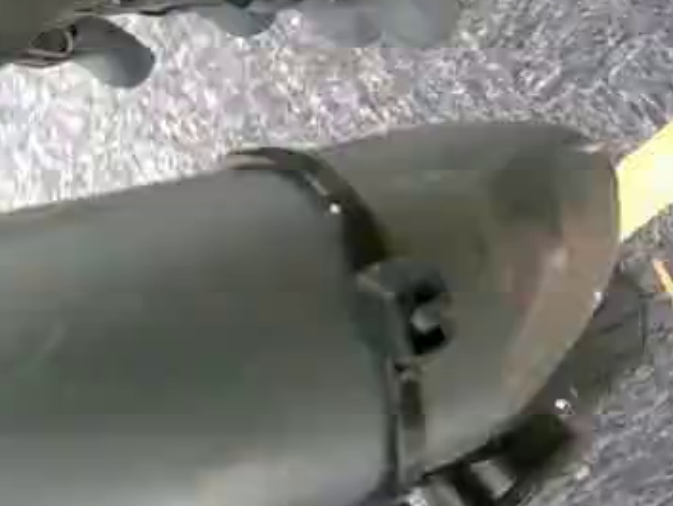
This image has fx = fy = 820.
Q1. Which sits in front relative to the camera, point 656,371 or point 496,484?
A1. Point 496,484

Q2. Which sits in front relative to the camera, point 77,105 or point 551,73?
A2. Point 551,73

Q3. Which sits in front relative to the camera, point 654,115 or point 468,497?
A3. Point 468,497

